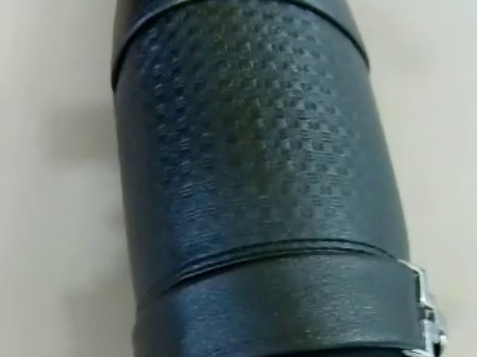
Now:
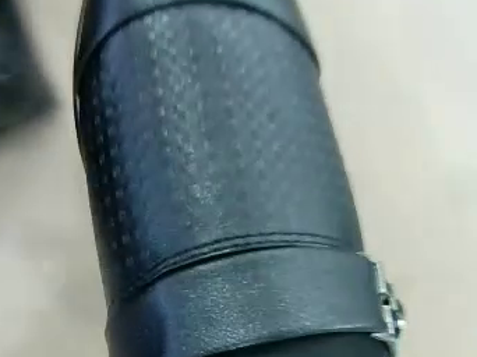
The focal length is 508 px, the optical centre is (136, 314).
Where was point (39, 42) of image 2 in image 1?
out of view
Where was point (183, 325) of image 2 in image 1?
moved
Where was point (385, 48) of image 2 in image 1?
out of view
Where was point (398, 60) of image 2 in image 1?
out of view
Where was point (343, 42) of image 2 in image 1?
out of view
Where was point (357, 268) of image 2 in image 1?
on the gripper
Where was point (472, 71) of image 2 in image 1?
out of view
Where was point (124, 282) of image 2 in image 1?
on the gripper
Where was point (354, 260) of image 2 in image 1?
on the gripper
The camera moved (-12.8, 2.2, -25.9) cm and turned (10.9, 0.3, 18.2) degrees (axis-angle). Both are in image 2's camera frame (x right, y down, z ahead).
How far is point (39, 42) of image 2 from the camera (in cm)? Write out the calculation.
In image 1: out of view, so can't triangulate
Estimated depth ~ 39.7 cm
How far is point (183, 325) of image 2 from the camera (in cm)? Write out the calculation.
In image 1: it moved, so can't triangulate
Estimated depth ~ 10.4 cm
